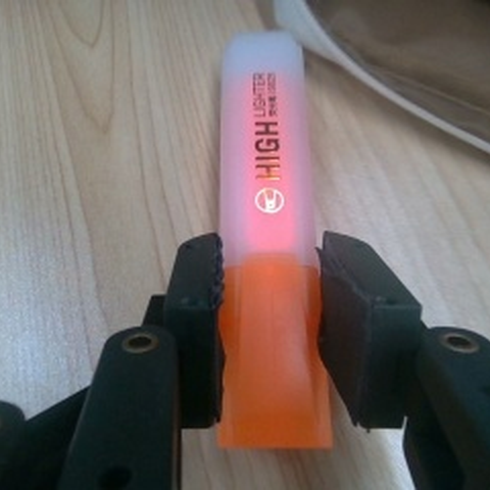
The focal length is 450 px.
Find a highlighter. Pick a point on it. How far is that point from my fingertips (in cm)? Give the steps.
Where the fingertips would meet: pixel (267, 270), depth ≈ 11.2 cm
Highlighter: pixel (276, 382), depth ≈ 7.9 cm
Forward = object depth - fingertip depth = 7.9 - 11.2 = -3.3 cm
Right of the fingertips ≈ -0.1 cm
Down from the fingertips ≈ 1.8 cm
Distance = √(forward² + right² + down²) = √((-3.3)² + (-0.1)² + 1.8²) = 3.8 cm
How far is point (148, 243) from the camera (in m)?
0.129
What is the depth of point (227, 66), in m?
0.131
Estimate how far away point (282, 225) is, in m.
0.093
